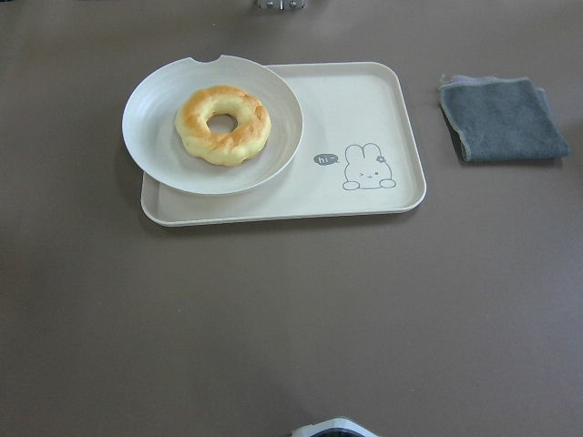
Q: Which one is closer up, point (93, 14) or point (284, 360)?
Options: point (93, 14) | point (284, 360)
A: point (284, 360)
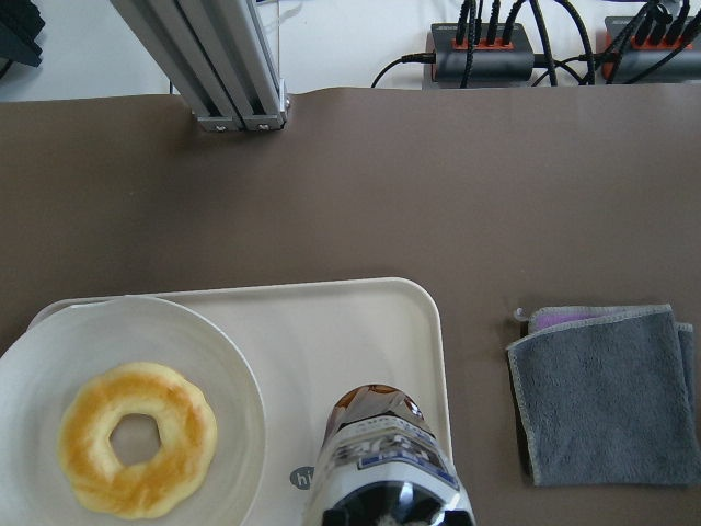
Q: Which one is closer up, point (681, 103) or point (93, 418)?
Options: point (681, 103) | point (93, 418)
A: point (93, 418)
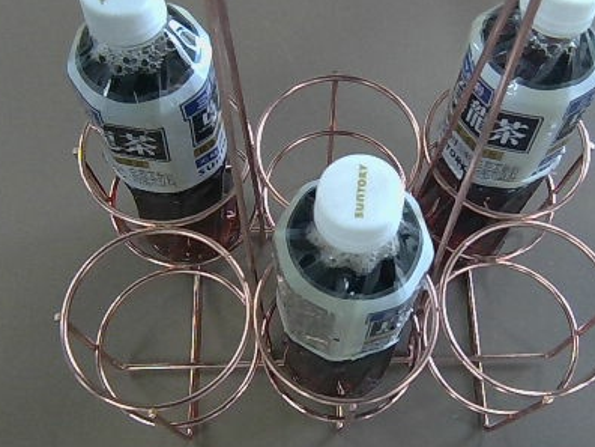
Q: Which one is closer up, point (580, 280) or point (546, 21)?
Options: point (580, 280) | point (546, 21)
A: point (546, 21)
